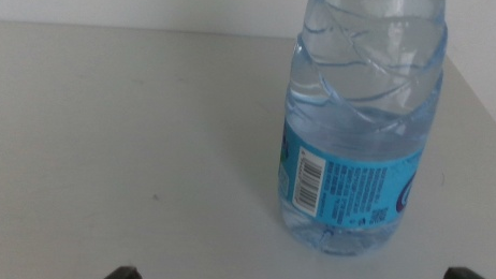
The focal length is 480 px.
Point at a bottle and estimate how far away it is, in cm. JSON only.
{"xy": [364, 56], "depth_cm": 18.4}
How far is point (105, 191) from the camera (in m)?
0.271
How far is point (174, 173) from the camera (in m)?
0.290
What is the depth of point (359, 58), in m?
0.185
